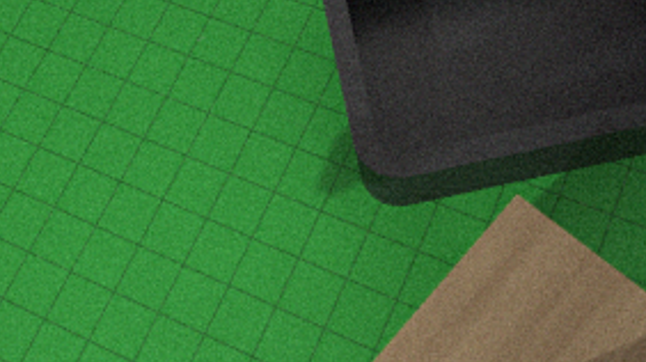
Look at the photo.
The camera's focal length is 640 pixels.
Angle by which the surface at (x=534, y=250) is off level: 0°
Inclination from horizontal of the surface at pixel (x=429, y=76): 0°
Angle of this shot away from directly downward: 21°
